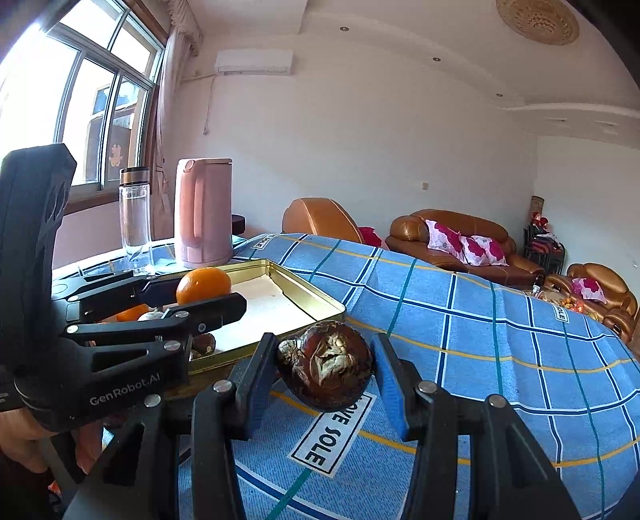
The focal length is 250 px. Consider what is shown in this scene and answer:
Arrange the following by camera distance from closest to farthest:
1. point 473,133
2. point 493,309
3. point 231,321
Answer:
1. point 231,321
2. point 493,309
3. point 473,133

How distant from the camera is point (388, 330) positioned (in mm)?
314

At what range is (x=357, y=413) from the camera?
7.43 inches

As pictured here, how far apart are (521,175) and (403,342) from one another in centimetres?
433.0

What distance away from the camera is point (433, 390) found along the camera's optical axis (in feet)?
0.225

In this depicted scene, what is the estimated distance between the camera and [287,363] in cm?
10.3

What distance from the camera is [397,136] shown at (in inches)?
93.23

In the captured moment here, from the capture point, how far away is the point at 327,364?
97mm

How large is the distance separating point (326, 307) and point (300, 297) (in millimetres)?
59

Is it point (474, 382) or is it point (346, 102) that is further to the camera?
point (346, 102)

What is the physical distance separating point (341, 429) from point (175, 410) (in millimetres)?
150

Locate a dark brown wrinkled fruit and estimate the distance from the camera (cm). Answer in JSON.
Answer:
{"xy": [326, 368], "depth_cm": 9.6}

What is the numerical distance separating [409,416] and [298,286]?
285 mm

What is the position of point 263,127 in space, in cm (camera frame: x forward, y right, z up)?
(211.1, -60.4, 149.6)

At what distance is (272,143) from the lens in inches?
86.42

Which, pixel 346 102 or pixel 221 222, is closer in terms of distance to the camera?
pixel 221 222

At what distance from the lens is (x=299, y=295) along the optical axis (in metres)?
0.346

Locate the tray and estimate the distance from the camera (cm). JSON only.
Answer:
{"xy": [312, 294], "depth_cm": 31.7}

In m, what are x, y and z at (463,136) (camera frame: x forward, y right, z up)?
(2.458, 1.837, 1.819)
